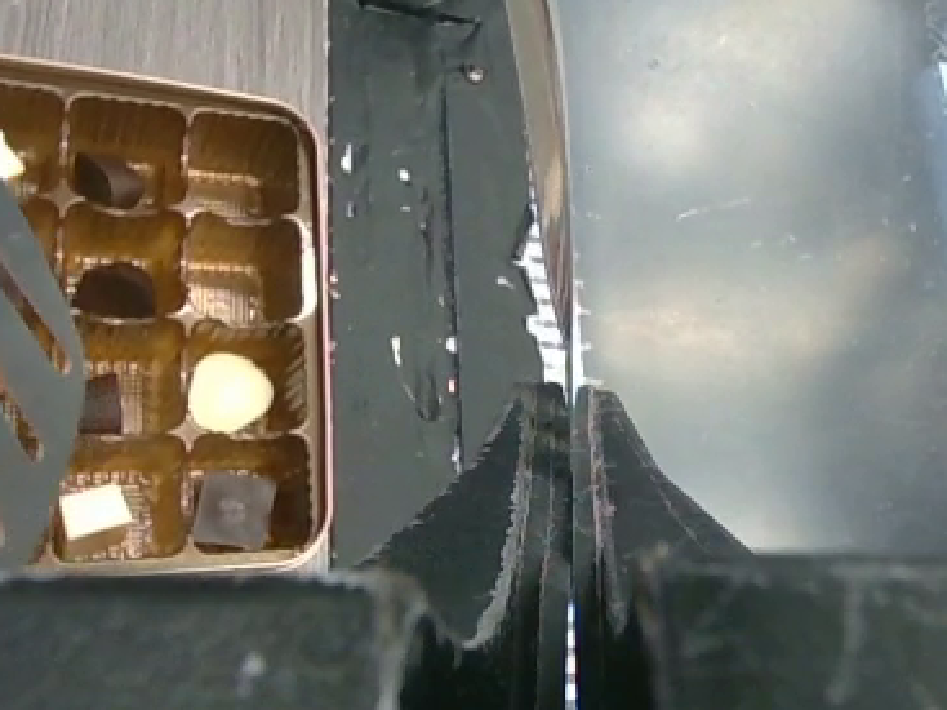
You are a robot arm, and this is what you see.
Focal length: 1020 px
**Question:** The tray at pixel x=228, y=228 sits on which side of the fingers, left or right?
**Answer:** Left.

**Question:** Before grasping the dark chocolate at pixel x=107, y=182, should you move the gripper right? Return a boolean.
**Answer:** False

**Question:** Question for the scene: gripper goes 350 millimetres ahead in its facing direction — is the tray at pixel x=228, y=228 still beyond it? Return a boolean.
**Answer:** False

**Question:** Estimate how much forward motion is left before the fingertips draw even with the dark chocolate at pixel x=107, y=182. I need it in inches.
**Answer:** 7.7 inches along the approach axis.

